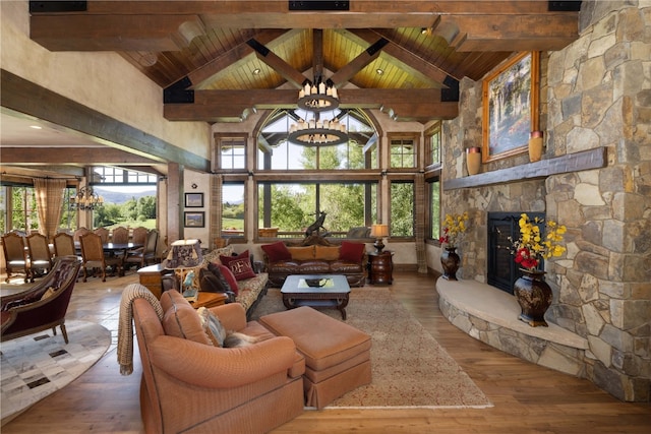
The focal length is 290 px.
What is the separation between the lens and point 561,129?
3137mm

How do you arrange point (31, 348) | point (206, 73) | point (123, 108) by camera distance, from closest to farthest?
point (31, 348) → point (123, 108) → point (206, 73)

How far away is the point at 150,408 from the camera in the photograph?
200cm

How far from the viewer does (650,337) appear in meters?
2.57

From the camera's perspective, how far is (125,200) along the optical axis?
34.1 ft

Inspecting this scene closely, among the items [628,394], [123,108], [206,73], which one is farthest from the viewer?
[206,73]

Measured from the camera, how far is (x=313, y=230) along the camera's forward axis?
7152mm

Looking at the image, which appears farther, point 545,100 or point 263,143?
point 263,143

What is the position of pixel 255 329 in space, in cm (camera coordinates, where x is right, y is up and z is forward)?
(-66, -107, 276)

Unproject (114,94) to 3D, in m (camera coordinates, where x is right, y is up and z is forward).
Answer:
(-2.94, 1.71, 4.07)

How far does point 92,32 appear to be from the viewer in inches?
118

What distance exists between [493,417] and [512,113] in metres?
3.92

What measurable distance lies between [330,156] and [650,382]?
6.85m

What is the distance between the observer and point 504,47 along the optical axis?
3246 mm

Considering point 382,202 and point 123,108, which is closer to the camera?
point 123,108

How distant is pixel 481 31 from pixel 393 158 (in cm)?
489

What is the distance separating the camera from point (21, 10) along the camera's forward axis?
9.31 ft

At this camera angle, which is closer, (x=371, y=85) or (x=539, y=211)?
(x=539, y=211)

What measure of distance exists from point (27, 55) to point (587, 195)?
562 centimetres

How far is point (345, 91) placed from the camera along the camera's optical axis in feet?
19.0

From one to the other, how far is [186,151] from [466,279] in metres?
6.17

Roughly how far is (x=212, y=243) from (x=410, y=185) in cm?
555

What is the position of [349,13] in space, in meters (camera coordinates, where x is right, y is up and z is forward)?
(0.25, 2.10, 3.01)
